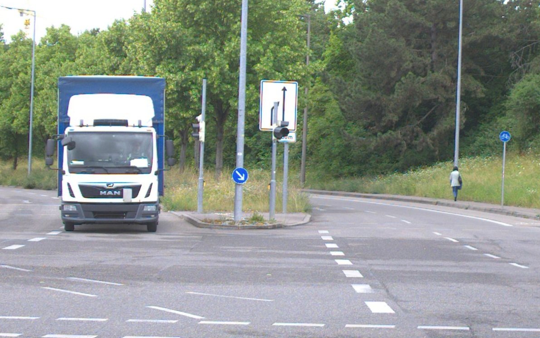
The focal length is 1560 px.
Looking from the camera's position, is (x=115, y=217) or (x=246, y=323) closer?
(x=246, y=323)

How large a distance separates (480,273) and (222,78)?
3504 centimetres

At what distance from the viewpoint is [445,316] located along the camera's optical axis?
53.6 ft

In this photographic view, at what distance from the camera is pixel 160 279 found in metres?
21.6

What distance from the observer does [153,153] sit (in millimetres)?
37480

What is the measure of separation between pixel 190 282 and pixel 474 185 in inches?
2098

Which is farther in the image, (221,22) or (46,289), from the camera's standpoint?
(221,22)

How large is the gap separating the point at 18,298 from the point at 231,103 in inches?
1711

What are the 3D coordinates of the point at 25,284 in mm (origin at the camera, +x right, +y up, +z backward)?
(-3122, -1466, -19978)

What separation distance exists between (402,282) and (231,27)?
39.7m

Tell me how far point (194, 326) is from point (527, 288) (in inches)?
292

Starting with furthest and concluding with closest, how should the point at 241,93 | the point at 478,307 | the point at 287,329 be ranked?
the point at 241,93 → the point at 478,307 → the point at 287,329

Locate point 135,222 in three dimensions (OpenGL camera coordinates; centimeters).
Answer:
(-320, -126, -3711)

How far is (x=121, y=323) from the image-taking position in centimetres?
1504

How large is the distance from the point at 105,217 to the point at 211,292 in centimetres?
1780

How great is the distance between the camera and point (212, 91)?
5821 centimetres

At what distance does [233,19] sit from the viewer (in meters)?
60.1

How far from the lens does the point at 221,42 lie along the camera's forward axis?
59433 millimetres

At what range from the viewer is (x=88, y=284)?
20364 millimetres

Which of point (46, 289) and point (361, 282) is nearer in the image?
point (46, 289)

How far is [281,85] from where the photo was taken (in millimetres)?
50528

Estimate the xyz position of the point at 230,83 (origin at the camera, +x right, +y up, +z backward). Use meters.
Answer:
(-1.48, 3.17, -58.26)

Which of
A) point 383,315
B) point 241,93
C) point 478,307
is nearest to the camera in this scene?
point 383,315
